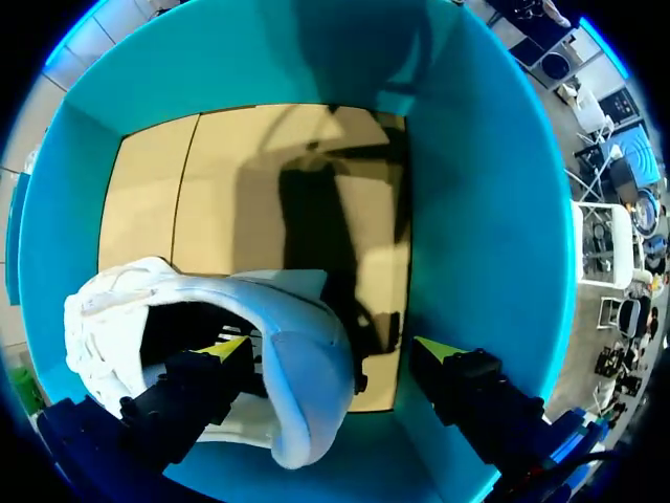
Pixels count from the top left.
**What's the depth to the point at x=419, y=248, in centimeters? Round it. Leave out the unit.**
16

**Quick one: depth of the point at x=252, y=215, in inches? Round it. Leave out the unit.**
7

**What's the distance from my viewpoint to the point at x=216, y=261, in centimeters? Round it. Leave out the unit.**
17

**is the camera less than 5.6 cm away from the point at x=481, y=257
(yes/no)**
No

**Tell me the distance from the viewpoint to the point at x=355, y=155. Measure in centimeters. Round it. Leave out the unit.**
18

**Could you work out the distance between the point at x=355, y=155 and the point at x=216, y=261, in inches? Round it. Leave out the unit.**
6

